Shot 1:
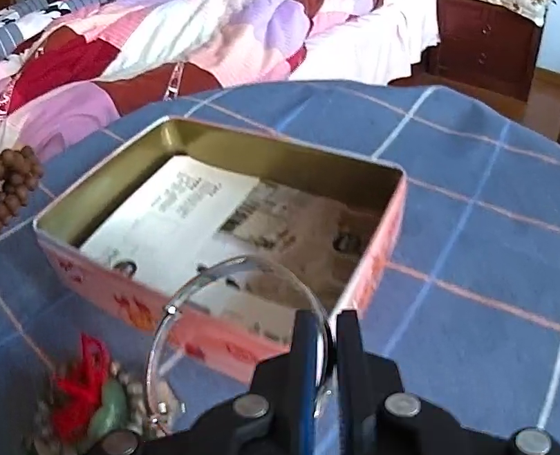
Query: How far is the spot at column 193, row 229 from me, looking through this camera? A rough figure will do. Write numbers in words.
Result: thirty centimetres
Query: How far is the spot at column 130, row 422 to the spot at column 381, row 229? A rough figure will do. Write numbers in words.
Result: sixteen centimetres
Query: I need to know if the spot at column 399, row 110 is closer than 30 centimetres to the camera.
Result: no
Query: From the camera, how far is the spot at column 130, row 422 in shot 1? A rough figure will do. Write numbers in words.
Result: seventeen centimetres
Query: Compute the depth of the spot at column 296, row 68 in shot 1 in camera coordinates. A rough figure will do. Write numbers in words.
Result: ninety-two centimetres
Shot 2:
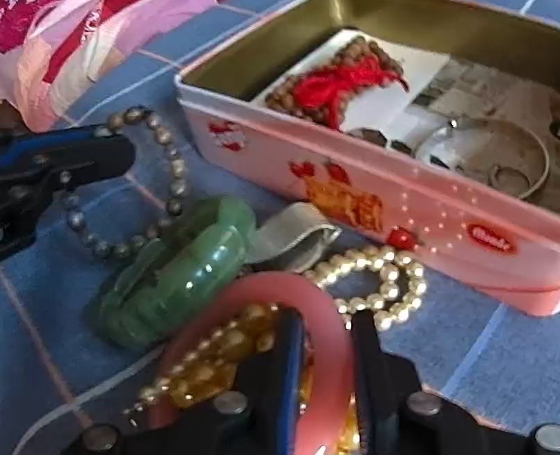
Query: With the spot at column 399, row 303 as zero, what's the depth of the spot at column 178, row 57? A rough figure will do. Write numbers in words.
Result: seventeen centimetres
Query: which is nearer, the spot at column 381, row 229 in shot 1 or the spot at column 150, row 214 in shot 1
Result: the spot at column 381, row 229 in shot 1
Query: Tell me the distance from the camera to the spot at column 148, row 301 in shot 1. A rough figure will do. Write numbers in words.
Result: twenty centimetres
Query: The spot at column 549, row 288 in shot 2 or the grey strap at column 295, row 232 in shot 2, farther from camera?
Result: the grey strap at column 295, row 232 in shot 2
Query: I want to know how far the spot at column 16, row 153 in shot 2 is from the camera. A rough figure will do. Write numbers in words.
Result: fifteen centimetres
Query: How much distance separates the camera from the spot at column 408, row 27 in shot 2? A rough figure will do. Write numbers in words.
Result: twenty-five centimetres
